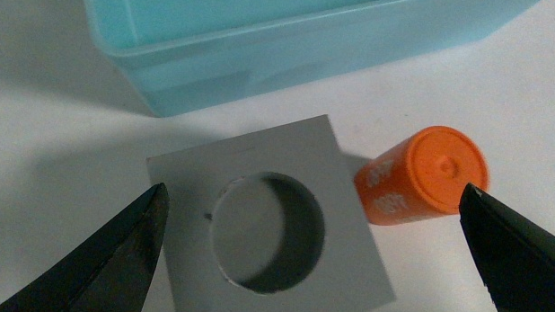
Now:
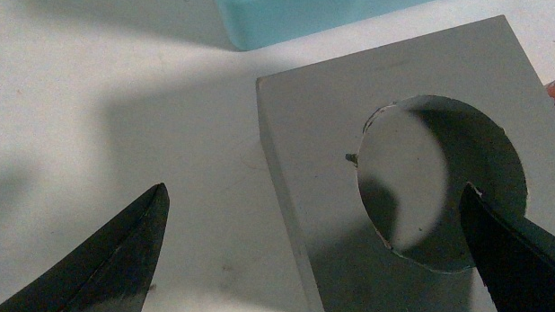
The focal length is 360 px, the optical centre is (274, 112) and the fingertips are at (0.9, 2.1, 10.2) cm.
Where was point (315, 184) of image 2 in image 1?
[180, 235]
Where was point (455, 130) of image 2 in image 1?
[292, 192]
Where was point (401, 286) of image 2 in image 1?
[233, 306]
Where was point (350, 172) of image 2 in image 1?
[206, 226]
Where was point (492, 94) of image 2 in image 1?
[311, 172]
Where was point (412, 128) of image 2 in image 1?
[262, 191]
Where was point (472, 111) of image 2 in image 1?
[298, 182]
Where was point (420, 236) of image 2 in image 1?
[258, 269]
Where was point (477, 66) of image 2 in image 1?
[303, 151]
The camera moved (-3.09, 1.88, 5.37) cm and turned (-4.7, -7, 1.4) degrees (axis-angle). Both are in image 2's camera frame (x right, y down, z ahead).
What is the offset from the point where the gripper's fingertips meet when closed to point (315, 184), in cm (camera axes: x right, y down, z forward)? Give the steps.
Same point in image 1: (180, 235)
Lens distortion: small
With the camera's turn undone = (180, 235) rotated by (4.7, 7, -1.4) degrees = (230, 202)
Disparity in x = 230 - 315 = -85 px
Pixels from centre = 230 - 274 = -44 px
Depth = (focal length * move right - pixels from centre * move ahead) / disparity = (360 * (-3.09) - (-44) * 5.37) / (-85) = (-1112.4 - (-236.28)) / (-85) = -876.12 / (-85) = 10.3 cm
Right of the camera = (x - centre x) * depth / focal length = (315 - 274) * 10.3 / 360 = 1.2 cm
Down from the camera = (y - centre y) * depth / focal length = (184 - 112) * 10.3 / 360 = 2.1 cm
Offset = (right, down, depth) - fingertips = (1.2, 2.1, 10.3) - (0.9, 2.1, 10.2) = (0.3, 0.0, 0.1) cm
Is that point where the fingertips would close? yes
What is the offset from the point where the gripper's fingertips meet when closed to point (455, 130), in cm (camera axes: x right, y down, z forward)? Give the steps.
Same point in image 1: (292, 192)
Lens distortion: small
With the camera's turn undone = (292, 192) rotated by (4.7, 7, -1.4) degrees = (338, 161)
Disparity in x = 338 - 455 = -117 px
Pixels from centre = 338 - 274 = 64 px
Depth = (focal length * move right - pixels from centre * move ahead) / disparity = (360 * (-3.09) - 64 * 5.37) / (-117) = (-1112.4 - 343.68) / (-117) = -1456.08 / (-117) = 12.4 cm
Right of the camera = (x - centre x) * depth / focal length = (455 - 274) * 12.4 / 360 = 6.2 cm
Down from the camera = (y - centre y) * depth / focal length = (130 - 112) * 12.4 / 360 = 0.6 cm
Offset = (right, down, depth) - fingertips = (6.2, 0.6, 12.4) - (0.9, 2.1, 10.2) = (5.3, -1.5, 2.2) cm
Is that point where the fingertips would close? no
